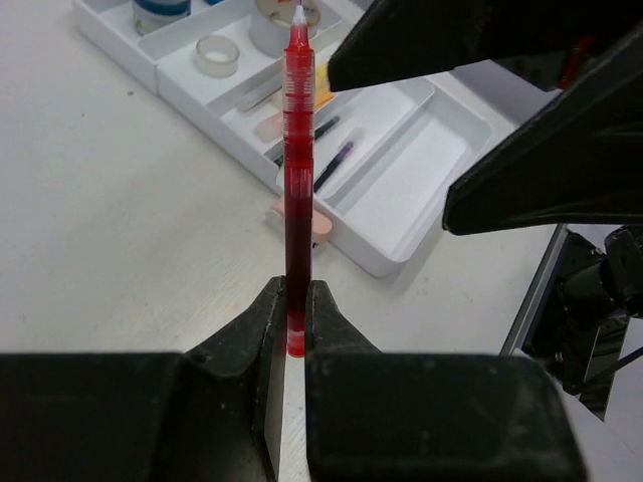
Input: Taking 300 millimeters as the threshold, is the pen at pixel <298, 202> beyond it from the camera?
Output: no
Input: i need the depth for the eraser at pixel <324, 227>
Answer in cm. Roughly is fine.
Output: approx. 37 centimeters
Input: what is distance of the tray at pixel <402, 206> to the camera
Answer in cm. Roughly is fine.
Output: approx. 46 centimeters
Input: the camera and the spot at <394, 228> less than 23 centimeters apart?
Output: no
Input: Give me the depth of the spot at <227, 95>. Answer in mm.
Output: approx. 424 millimeters
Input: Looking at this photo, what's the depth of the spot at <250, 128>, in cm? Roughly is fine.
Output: approx. 44 centimeters
